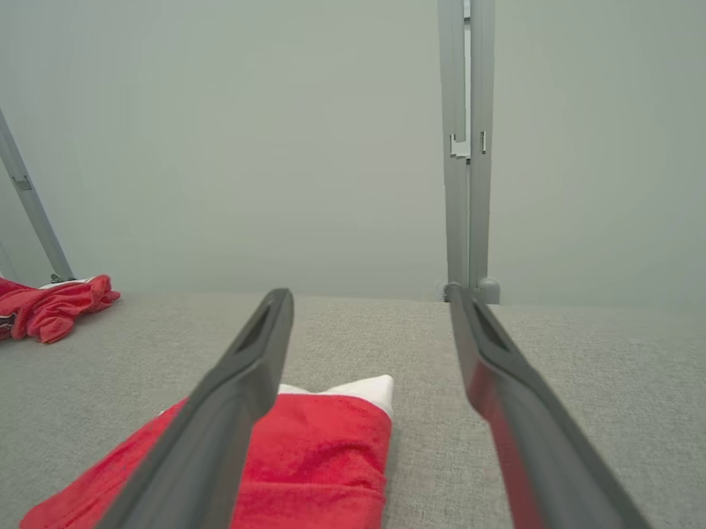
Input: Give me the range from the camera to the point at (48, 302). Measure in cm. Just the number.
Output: 47.3
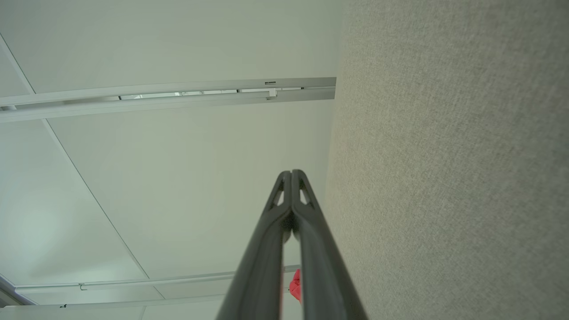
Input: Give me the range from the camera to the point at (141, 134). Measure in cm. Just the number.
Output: 75.9
